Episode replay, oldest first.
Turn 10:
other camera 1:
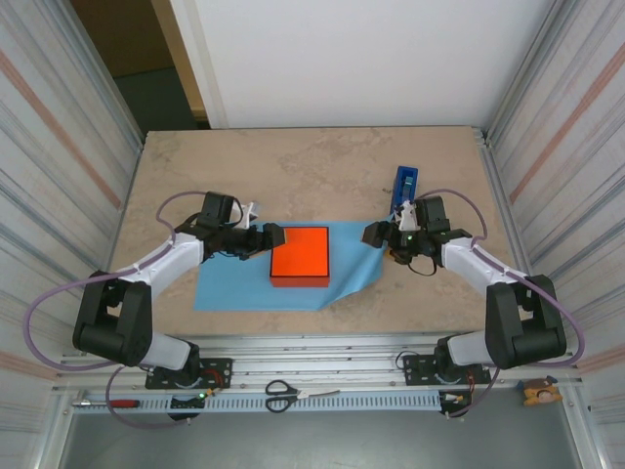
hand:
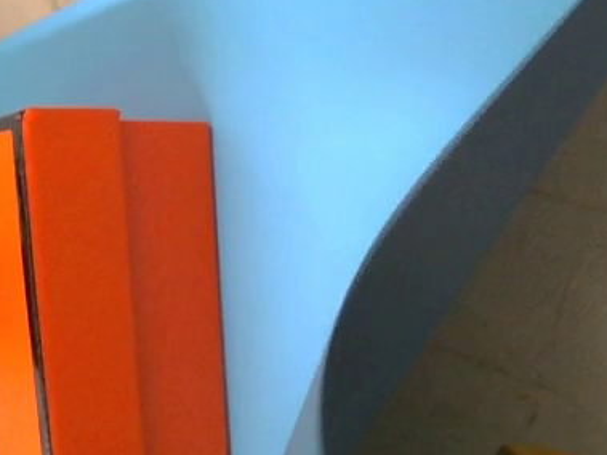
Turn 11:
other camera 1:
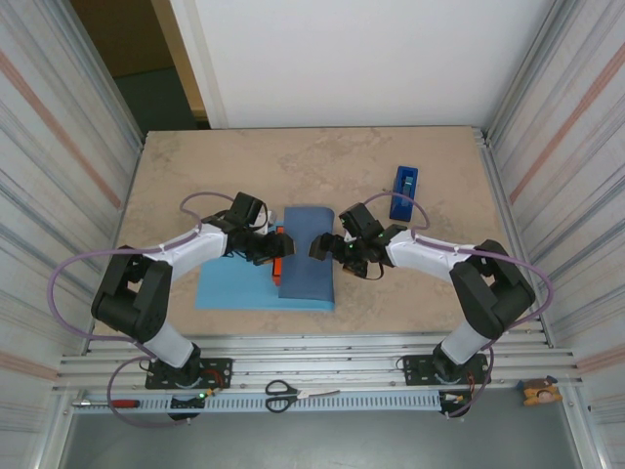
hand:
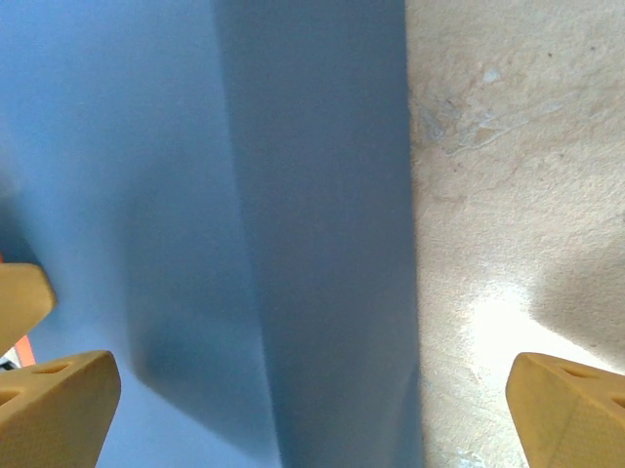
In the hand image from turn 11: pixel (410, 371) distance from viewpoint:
12.5 cm
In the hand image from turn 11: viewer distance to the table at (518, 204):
10.0 cm
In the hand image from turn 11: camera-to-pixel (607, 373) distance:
7.9 cm
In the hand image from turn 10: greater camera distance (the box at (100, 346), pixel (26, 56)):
Pixel (26, 56)
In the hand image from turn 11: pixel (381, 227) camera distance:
10.0 cm
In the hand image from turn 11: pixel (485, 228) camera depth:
10.6 cm
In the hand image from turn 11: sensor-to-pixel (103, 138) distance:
7.9 cm
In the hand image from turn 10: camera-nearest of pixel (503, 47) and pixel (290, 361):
Pixel (503, 47)
